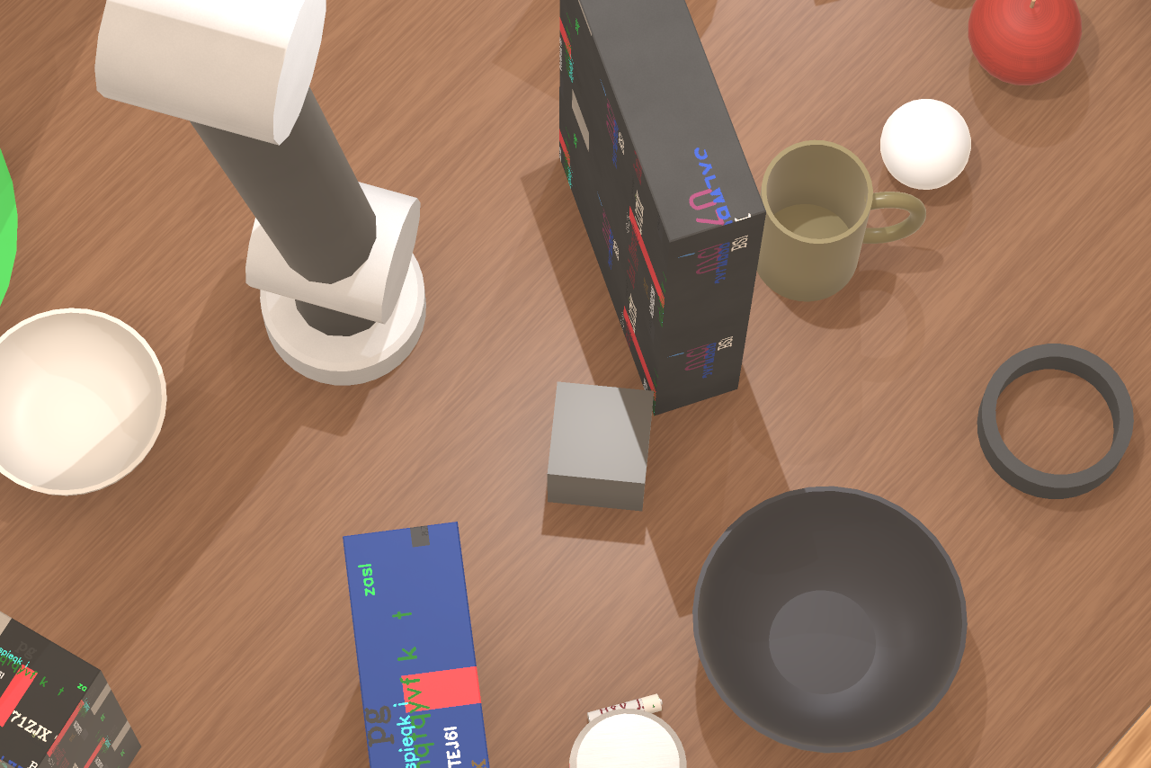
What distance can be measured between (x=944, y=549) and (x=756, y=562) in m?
0.116

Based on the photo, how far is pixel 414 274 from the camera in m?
2.085

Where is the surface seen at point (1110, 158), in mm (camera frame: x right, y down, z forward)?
(340, -143, 2150)

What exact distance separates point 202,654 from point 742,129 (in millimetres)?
477

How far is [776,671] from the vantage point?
80.23 inches

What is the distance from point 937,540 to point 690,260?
10.68 inches

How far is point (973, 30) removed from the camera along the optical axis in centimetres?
213.2

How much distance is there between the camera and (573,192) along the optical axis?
2.134 meters

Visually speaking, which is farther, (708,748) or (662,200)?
(708,748)

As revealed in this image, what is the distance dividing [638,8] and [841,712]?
1.495ft

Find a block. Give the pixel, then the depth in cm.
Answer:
[599,446], 202.6 cm

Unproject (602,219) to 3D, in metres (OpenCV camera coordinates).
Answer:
(0.017, -0.099, 2.040)

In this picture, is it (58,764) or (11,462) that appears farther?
(11,462)

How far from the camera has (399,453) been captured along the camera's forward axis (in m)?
2.085

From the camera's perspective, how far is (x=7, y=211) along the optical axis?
2.112 m

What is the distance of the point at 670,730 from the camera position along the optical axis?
6.260 ft

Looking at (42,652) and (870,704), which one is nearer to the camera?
(42,652)

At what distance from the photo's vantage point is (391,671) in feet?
5.783
